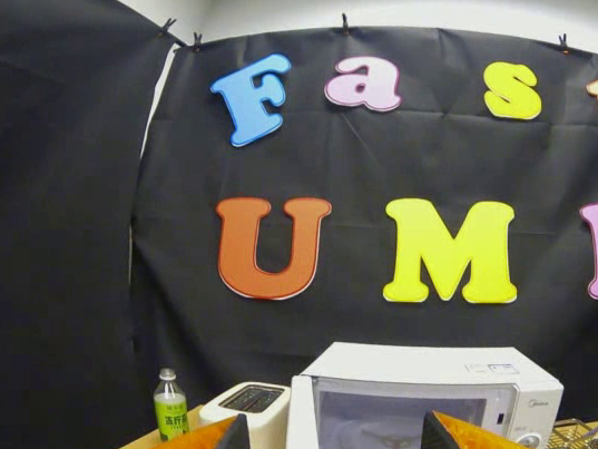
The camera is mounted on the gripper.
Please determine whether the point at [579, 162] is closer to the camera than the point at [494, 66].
yes
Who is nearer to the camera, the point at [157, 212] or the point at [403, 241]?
point at [403, 241]
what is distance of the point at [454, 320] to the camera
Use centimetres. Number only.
76.6
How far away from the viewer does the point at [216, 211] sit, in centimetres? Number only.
97.8
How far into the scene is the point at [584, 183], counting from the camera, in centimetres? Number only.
75.4
